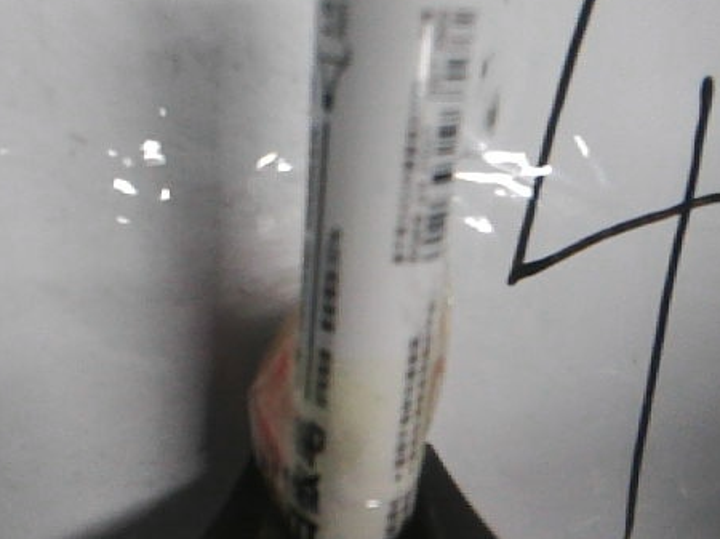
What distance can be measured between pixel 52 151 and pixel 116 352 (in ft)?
0.09

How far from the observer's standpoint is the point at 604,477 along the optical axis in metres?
0.15

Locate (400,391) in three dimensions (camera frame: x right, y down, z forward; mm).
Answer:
(4, 12, 78)

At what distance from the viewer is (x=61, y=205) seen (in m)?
0.10

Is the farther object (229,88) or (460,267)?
(460,267)

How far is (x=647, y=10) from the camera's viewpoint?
0.423ft

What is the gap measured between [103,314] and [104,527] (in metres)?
0.03

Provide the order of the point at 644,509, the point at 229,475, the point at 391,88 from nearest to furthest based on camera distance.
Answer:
the point at 391,88 < the point at 229,475 < the point at 644,509

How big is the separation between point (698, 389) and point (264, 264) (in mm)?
98

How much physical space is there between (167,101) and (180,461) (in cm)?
5.0

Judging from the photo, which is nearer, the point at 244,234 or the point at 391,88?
the point at 391,88

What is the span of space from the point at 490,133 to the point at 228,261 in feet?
0.15

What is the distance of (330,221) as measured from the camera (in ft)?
0.23

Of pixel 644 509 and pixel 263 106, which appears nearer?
pixel 263 106

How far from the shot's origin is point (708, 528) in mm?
174

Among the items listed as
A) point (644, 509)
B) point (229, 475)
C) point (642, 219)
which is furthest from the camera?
point (644, 509)

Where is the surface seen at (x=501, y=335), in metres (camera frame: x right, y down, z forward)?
(0.024, 0.011, 0.132)

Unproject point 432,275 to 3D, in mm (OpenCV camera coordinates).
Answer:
(7, 1, 74)

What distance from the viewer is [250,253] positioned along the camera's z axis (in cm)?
10.8

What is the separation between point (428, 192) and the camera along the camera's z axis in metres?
0.07

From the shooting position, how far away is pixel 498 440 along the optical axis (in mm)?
138

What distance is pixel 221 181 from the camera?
0.10m

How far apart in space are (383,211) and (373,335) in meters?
0.01
